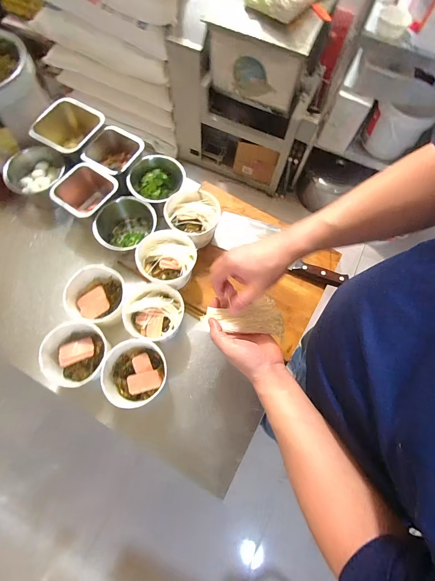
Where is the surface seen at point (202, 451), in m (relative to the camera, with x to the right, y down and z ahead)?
(-0.029, 0.312, 0.555)

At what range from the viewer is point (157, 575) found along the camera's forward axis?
45.53 inches

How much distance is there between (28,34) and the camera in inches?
57.98

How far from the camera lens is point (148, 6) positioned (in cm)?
114.6

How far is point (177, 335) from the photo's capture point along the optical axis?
63.0 cm

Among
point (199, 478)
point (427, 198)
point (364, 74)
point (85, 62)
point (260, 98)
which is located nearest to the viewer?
point (427, 198)

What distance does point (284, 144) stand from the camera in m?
1.421

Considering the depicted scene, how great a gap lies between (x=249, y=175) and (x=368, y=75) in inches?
29.69

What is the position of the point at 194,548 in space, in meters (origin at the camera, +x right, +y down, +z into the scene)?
(-0.095, 1.079, 1.201)

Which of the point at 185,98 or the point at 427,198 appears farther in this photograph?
the point at 185,98

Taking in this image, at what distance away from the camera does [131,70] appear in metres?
1.413

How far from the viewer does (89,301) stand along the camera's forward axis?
0.598m

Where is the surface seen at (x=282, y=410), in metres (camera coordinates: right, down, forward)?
(0.090, 0.166, 0.398)

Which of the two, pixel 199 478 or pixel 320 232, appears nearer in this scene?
pixel 320 232

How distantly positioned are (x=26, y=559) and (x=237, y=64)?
2.119m

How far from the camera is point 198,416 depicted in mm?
582

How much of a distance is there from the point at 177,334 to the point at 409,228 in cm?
46.3

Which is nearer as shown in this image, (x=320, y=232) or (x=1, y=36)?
(x=320, y=232)

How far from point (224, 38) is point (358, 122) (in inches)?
25.65

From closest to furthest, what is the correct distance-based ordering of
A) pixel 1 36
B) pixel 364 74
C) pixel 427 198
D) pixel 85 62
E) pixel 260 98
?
pixel 427 198 < pixel 1 36 < pixel 364 74 < pixel 260 98 < pixel 85 62

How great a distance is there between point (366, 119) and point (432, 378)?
55.80 inches

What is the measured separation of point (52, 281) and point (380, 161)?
5.102ft

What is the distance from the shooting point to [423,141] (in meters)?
1.294
